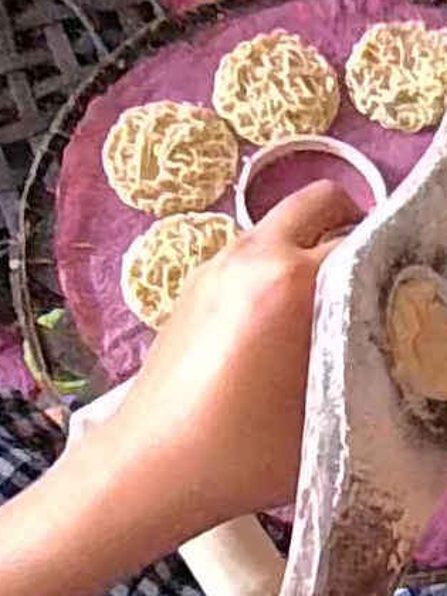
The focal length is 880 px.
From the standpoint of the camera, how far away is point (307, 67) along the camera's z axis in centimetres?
56.0

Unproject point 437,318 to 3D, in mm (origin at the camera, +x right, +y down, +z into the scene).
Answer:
(64, 6, 259)

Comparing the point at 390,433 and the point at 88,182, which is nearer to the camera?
the point at 390,433

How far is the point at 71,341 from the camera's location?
48.7 centimetres

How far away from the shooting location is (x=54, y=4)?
32.84 inches

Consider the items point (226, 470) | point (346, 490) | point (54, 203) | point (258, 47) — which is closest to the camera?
point (346, 490)

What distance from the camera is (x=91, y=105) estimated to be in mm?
552

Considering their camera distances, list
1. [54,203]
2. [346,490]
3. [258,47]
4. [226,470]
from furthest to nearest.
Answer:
[258,47] > [54,203] > [226,470] > [346,490]

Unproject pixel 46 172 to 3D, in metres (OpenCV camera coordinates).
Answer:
(-0.102, -0.072, 0.530)

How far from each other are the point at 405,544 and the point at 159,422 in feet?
0.26

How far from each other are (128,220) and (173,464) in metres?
0.30

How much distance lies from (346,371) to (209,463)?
52mm

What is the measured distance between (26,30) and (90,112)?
12.49 inches

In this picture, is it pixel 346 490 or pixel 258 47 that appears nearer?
pixel 346 490

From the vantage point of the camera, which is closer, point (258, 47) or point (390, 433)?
point (390, 433)

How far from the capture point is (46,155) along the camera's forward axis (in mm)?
537

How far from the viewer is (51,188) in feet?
1.72

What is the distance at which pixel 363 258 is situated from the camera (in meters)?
0.24

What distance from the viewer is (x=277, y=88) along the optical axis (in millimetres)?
553

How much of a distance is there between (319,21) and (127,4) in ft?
1.01

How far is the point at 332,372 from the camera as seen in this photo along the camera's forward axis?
22.4 centimetres

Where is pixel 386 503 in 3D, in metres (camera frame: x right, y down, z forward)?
(0.042, 0.053, 0.220)

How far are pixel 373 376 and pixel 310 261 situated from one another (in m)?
0.04
